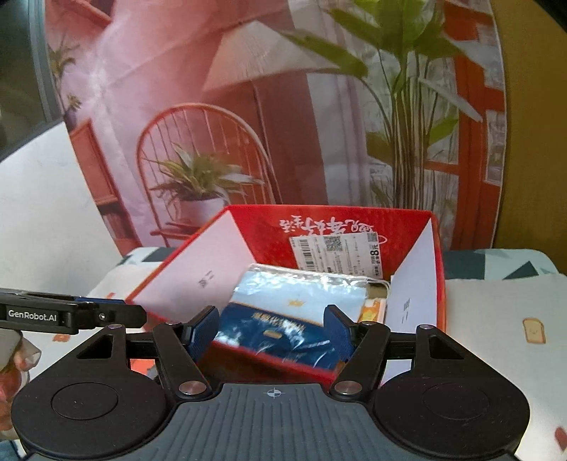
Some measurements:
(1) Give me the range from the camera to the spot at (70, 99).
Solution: 23.1 inches, roughly.
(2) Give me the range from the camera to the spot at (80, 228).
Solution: 37.9 inches, roughly.
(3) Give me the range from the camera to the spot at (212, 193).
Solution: 25.4 inches, roughly.
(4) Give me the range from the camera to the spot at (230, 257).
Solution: 16.0 inches, roughly.
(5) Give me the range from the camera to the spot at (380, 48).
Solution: 13.1 inches, roughly.
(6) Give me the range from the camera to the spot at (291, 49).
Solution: 15.2 inches, roughly.
